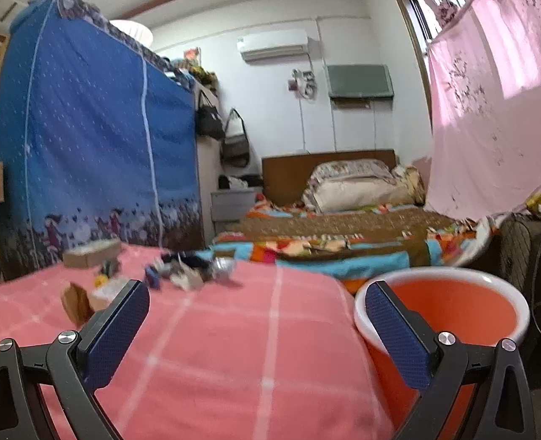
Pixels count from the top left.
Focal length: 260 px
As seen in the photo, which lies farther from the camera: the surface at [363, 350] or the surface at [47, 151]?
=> the surface at [47, 151]
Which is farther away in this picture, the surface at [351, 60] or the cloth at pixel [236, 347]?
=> the surface at [351, 60]
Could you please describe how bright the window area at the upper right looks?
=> The window area at the upper right looks very bright, with daylight coming in around the curtain.
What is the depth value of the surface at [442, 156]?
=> around 146.3 cm
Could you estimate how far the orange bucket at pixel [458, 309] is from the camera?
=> around 35.9 cm
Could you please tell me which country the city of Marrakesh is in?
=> Marrakesh is in Morocco.
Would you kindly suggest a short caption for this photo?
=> A robot gripper's view of a lived-in bedroom
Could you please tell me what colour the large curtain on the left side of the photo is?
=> The large curtain on the left is blue.
